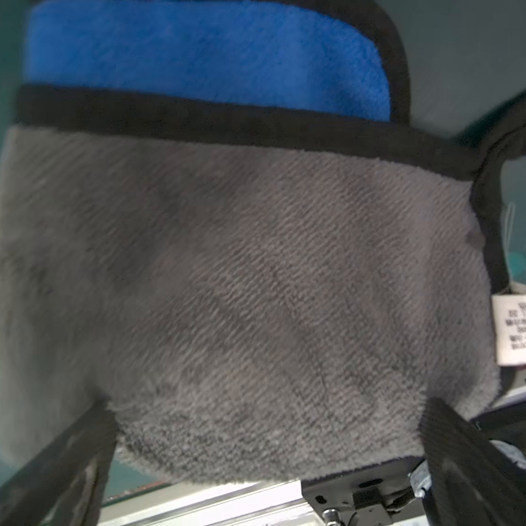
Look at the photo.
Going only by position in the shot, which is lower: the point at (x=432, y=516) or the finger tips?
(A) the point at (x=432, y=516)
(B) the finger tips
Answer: (A)
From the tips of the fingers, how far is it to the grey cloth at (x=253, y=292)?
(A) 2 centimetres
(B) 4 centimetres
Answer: (B)
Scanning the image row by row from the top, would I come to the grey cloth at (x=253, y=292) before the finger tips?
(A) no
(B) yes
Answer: (B)
